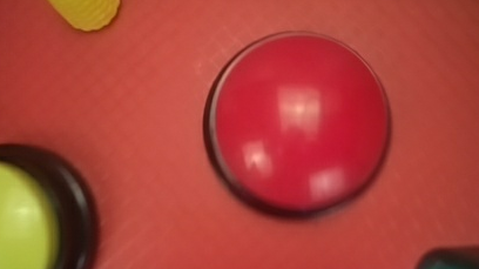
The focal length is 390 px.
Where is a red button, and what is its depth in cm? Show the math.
Location: (299, 112)
Edge pixels: (208, 123), (389, 123)
Size in the image = 389 - 208 = 181 px
Actual size ≈ 8.0 cm
Depth = focal length * actual size / size in the image = 390 * 8.0 / 181 = 17.2 cm
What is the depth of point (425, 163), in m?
0.195
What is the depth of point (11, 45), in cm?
19.9
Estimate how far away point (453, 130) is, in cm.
19.5
